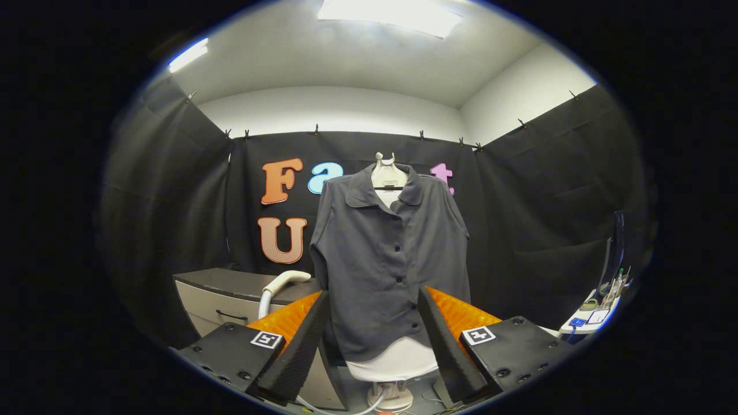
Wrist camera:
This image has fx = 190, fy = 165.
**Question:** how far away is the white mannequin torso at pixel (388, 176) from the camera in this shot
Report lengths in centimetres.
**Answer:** 57 centimetres.

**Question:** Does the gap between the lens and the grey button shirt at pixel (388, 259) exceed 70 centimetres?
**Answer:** No.

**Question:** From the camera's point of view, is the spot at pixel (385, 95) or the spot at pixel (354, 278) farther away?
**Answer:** The spot at pixel (385, 95).

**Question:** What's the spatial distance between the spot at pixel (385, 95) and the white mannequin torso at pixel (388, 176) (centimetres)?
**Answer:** 226 centimetres.

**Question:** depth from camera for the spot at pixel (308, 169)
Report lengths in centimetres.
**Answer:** 111 centimetres.

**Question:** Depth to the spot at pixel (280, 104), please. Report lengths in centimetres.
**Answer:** 165 centimetres.

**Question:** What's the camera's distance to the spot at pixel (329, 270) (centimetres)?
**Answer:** 43 centimetres.

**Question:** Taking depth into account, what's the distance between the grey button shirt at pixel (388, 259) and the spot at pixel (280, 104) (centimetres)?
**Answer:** 230 centimetres.

